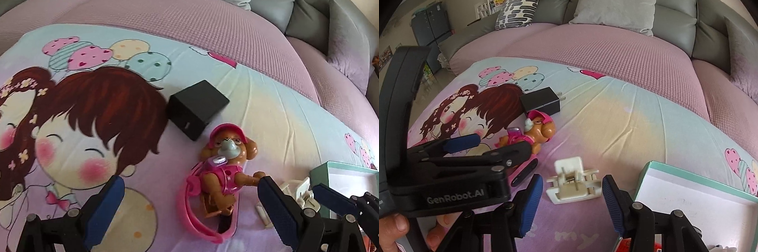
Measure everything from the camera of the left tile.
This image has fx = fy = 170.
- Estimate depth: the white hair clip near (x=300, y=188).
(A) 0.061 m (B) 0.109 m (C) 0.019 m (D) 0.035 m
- B
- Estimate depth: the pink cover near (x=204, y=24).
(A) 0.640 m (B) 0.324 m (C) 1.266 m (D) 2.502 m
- B
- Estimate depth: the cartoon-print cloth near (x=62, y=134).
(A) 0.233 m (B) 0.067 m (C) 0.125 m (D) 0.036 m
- C
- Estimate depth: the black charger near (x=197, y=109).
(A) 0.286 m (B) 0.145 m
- B
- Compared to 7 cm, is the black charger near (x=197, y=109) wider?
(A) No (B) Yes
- A
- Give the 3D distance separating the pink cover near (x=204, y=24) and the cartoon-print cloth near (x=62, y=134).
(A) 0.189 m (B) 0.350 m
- B
